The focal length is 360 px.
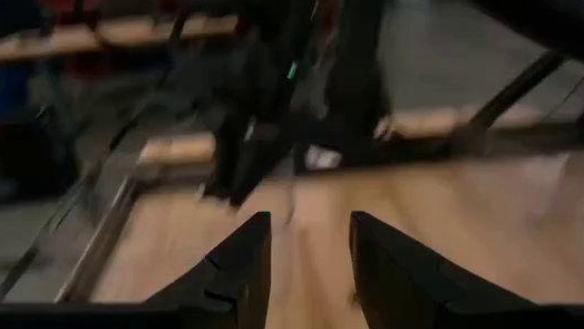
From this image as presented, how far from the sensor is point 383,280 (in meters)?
0.080

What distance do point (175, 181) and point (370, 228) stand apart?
0.524m

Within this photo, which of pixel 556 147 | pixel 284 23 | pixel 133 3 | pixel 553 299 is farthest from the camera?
pixel 133 3

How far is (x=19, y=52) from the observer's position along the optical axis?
7.699ft

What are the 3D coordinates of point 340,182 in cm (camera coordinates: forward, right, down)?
(54.7, 7.2, 2.7)

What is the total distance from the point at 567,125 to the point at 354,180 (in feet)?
1.185

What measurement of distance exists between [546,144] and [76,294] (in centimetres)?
69.1

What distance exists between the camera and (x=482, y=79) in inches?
111.47

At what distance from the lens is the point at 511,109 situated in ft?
2.168

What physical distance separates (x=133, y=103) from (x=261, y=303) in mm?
3477

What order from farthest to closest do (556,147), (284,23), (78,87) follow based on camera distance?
(78,87) → (556,147) → (284,23)

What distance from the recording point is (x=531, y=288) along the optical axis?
1.199 ft

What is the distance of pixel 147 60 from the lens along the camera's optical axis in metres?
3.104

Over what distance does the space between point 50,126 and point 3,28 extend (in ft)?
6.418

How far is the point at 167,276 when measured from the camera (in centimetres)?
41.1

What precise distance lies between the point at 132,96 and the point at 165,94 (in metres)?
0.332

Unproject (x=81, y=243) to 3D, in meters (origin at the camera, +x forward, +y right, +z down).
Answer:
(0.437, -0.264, 0.099)

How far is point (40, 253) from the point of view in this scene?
65.22 inches

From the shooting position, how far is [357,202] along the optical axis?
1.655 feet

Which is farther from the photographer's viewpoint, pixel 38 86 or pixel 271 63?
pixel 38 86

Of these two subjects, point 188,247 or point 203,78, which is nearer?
point 203,78

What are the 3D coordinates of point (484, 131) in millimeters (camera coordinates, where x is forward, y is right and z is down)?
(557, 290, -51)

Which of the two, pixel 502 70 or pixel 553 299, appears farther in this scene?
pixel 502 70
